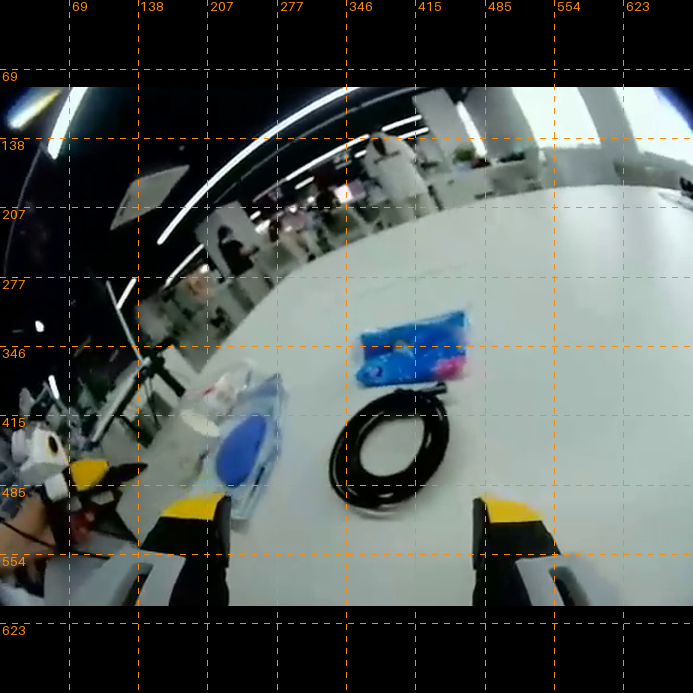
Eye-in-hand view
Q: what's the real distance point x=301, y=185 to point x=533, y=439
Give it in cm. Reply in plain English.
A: Between point x=301, y=185 and point x=533, y=439, the distance is 392.5 centimeters.
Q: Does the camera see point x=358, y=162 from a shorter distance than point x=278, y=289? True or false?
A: False
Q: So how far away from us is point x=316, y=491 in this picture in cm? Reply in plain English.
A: From the lens, point x=316, y=491 is about 21.4 centimeters away.
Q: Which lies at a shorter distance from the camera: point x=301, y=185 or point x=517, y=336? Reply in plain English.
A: Out of point x=301, y=185 and point x=517, y=336, closest to the camera is point x=517, y=336.
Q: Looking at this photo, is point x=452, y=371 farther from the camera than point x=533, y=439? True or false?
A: True
